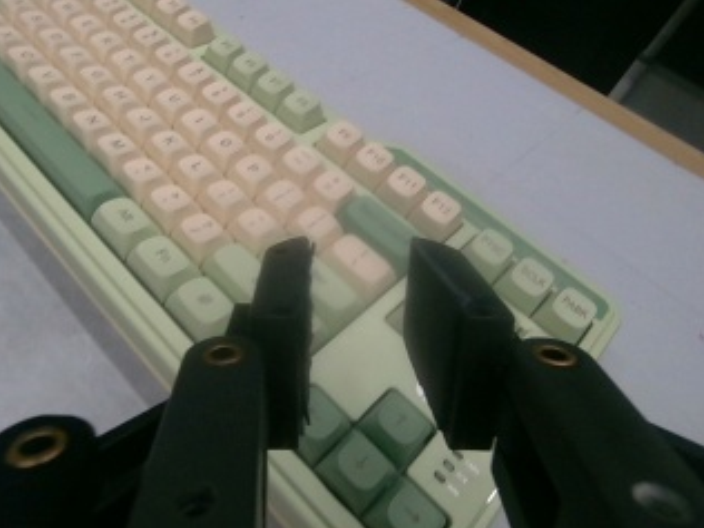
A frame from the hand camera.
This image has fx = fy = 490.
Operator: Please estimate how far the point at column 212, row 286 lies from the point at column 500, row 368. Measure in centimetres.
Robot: 11.1 cm
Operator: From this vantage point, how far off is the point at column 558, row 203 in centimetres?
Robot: 30.3 cm
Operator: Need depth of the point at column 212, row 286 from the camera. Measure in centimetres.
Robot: 16.4 cm
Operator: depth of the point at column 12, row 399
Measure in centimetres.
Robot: 14.9 cm
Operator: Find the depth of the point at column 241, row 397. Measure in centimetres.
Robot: 6.3 cm
